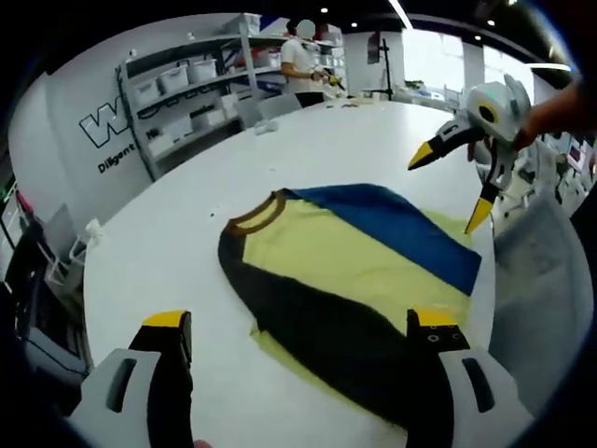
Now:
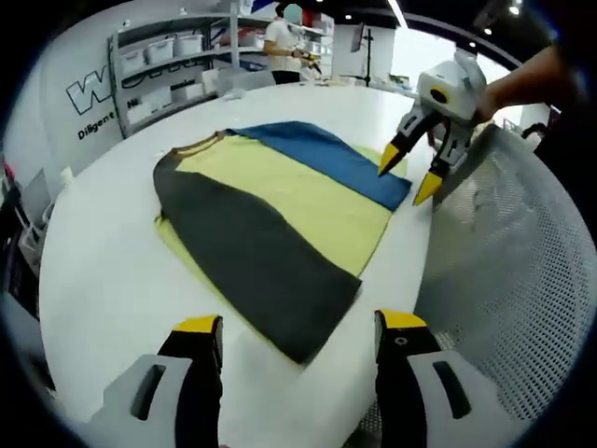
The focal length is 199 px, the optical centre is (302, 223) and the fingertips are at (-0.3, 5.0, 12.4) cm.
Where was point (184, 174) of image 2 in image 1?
[272, 277]
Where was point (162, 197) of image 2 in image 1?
[251, 305]
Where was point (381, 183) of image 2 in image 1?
[460, 264]
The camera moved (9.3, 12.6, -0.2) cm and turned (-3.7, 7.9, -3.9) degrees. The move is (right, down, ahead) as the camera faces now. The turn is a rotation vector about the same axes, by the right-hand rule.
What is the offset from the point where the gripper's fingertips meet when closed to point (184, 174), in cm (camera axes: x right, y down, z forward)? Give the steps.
Match in image 1: (272, 277)
Lens distortion: too large to triangulate
Depth by eye ≈ 26.4 cm
Right of the camera ≈ -18.5 cm
Down from the camera ≈ -7.7 cm
Offset = (right, down, depth) − fingertips = (-18.5, -7.7, 26.4) − (-0.3, 5.0, 12.4) = (-18.2, -12.7, 14.0) cm
Between the fingers? no
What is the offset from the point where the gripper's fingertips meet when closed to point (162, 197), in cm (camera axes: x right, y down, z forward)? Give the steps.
Match in image 1: (251, 305)
Lens distortion: too large to triangulate
Depth by eye ≈ 23.2 cm
Right of the camera ≈ -20.1 cm
Down from the camera ≈ -3.7 cm
Offset = (right, down, depth) − fingertips = (-20.1, -3.7, 23.2) − (-0.3, 5.0, 12.4) = (-19.8, -8.7, 10.8) cm
Between the fingers? no
